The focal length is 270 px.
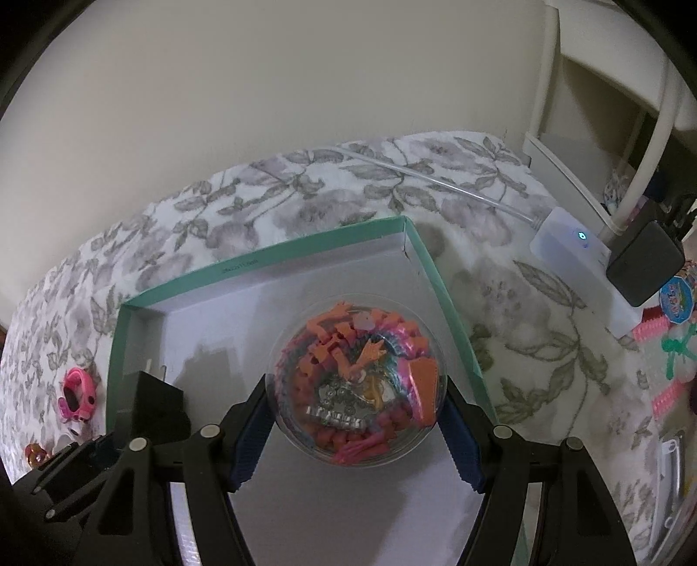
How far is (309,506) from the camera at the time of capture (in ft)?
0.366

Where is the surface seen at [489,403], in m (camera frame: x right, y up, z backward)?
(0.064, -0.045, -0.108)

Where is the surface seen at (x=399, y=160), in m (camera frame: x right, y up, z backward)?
(0.048, 0.154, -0.249)

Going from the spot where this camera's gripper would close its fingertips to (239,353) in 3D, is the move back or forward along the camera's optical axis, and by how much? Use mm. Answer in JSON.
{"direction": "forward", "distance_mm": 29}

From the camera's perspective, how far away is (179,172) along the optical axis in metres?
0.271

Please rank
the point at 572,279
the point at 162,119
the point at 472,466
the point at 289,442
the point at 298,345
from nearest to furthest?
1. the point at 472,466
2. the point at 298,345
3. the point at 289,442
4. the point at 572,279
5. the point at 162,119

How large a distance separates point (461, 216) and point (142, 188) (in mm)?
410

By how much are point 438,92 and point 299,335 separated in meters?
0.331

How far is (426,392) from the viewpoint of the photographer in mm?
89

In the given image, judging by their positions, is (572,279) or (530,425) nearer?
(530,425)

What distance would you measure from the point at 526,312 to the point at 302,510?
18.3 cm

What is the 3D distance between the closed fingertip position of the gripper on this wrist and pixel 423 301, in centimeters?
6.8

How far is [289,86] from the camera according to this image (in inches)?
8.66

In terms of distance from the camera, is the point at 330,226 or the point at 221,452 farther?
the point at 330,226

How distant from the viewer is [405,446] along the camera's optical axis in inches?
3.51

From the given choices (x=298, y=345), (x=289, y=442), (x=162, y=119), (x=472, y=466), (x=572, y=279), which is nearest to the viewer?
(x=472, y=466)

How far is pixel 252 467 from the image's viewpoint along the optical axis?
7.4 cm

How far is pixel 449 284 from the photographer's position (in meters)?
0.170

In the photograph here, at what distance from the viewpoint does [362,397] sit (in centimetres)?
9.6

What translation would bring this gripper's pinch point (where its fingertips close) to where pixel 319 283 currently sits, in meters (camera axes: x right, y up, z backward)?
(-0.023, 0.052, -0.048)

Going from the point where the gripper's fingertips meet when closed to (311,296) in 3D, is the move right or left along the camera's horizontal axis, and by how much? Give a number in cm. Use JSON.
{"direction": "left", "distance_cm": 2.8}

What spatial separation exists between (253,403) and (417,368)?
0.200 feet

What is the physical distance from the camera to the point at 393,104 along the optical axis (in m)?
0.253

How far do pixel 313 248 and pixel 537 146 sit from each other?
36.7 cm

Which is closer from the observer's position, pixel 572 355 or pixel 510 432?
pixel 510 432

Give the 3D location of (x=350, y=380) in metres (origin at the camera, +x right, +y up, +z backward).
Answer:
(-0.001, -0.027, -0.098)

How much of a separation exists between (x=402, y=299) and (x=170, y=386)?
15.8 cm
